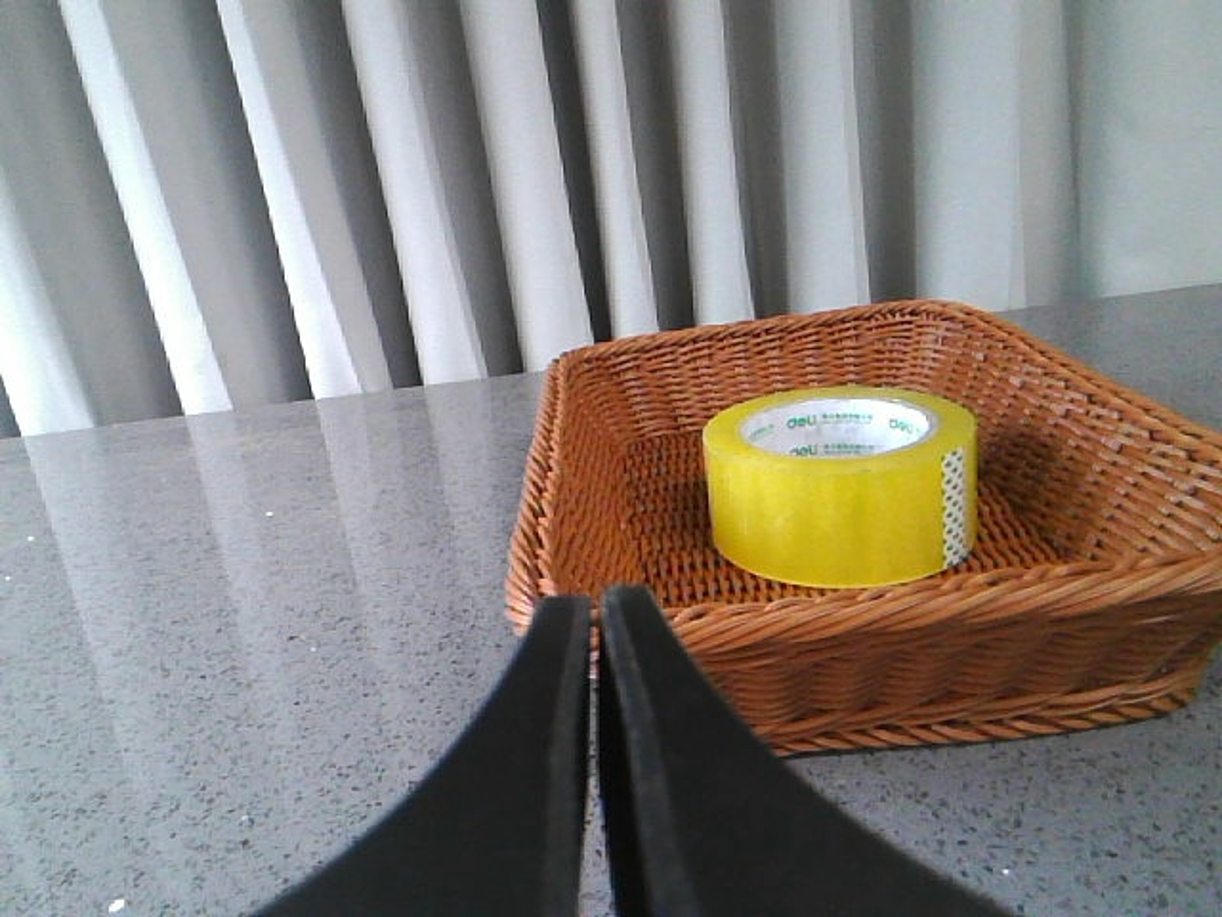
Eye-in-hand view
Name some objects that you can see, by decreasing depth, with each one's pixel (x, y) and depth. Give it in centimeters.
- white curtain: [207, 205]; 74.5 cm
- yellow tape roll: [842, 486]; 34.7 cm
- brown wicker basket: [1089, 595]; 25.2 cm

